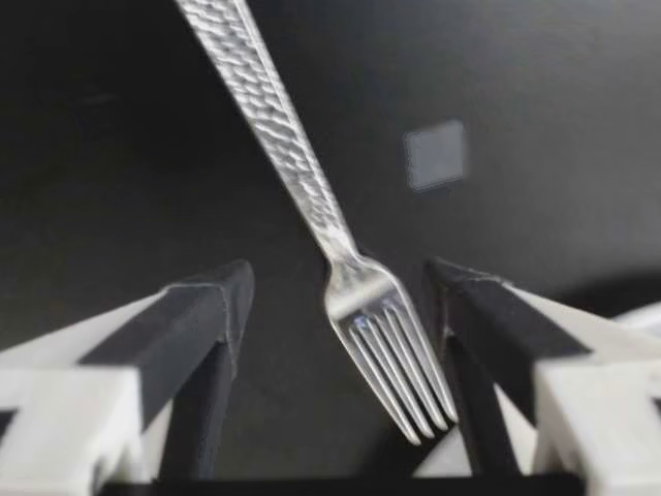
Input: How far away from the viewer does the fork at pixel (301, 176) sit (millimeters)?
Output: It's about 182 mm away.
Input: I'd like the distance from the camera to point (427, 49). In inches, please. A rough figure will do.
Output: 7 in or so.
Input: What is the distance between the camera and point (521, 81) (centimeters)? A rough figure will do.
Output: Estimated at 18 cm.
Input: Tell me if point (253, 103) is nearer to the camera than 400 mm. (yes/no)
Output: yes
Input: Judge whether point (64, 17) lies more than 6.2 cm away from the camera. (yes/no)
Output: yes
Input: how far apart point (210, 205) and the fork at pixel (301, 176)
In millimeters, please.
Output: They're about 26 mm apart.
